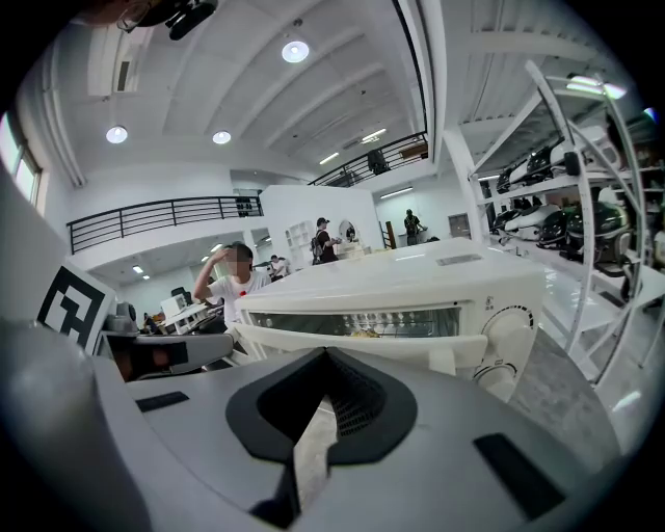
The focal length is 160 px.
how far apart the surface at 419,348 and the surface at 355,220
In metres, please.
3.736 m

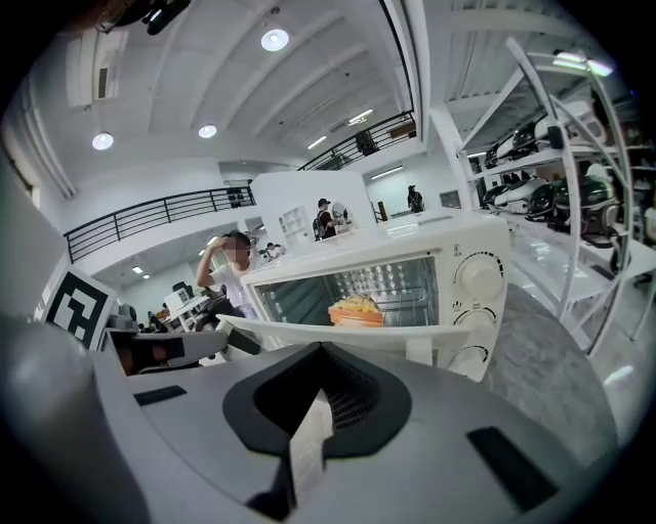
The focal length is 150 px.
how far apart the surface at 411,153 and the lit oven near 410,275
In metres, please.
5.017 m

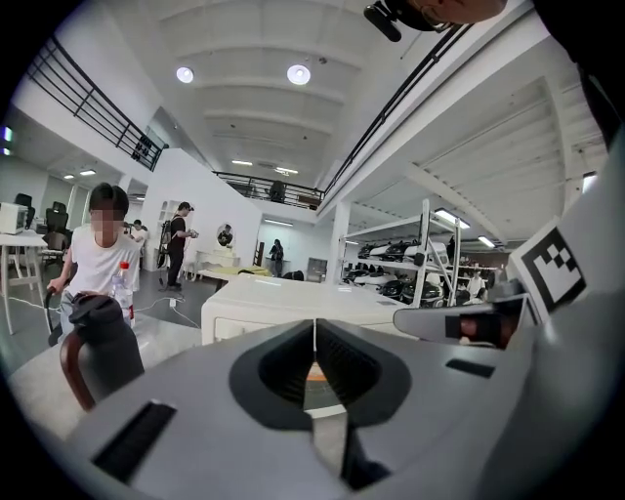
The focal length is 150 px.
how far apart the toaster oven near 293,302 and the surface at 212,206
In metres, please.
3.929 m

